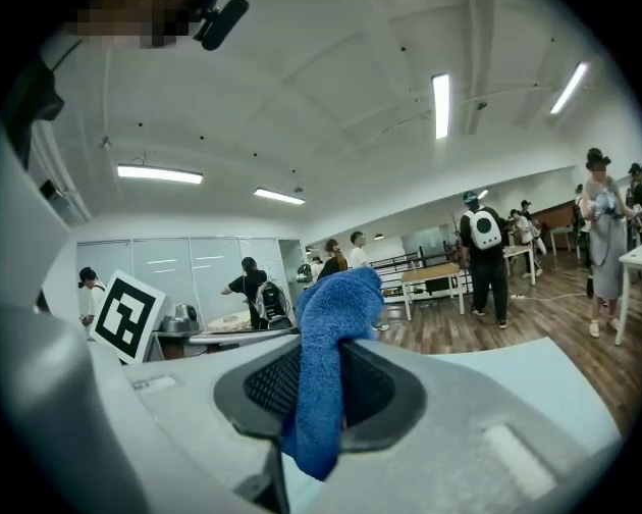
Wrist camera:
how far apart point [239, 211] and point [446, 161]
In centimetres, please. Roughly 486.8 centimetres.
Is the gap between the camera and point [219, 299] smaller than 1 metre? No.
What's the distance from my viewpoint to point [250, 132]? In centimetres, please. Roughly 203.0 centimetres.
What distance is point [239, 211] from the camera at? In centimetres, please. Roughly 336.2 centimetres.
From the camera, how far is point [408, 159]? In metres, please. Roughly 2.945 metres.
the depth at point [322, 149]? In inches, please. Roughly 111.9 inches.
